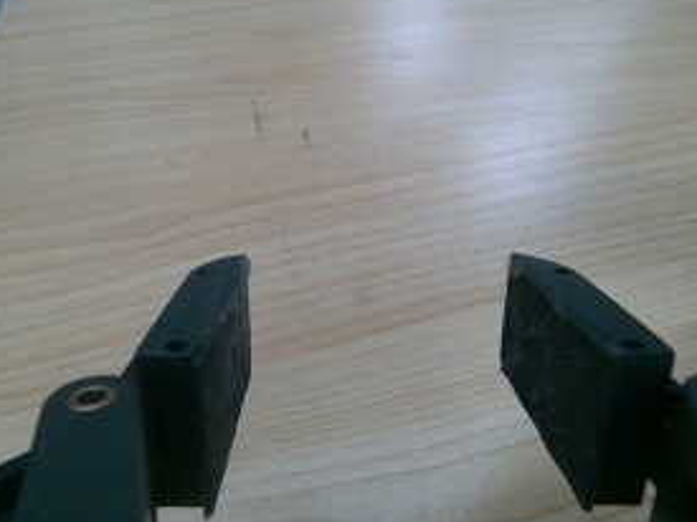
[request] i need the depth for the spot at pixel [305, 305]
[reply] 18.5 cm
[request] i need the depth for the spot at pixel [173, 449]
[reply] 7.2 cm
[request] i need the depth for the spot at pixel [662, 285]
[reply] 19.3 cm
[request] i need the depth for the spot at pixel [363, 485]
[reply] 14.3 cm
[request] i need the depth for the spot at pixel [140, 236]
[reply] 20.8 cm
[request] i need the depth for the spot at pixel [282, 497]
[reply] 14.0 cm
